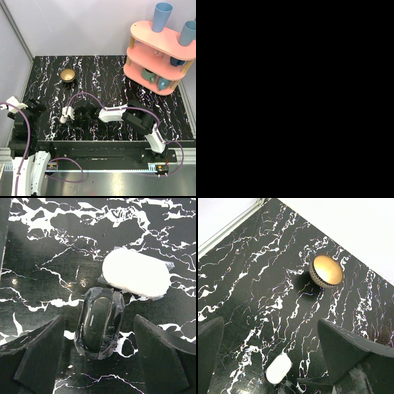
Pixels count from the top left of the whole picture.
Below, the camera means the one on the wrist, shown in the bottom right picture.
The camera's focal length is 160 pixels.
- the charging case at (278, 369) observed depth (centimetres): 35
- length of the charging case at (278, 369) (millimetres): 68
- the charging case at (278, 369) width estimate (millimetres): 43
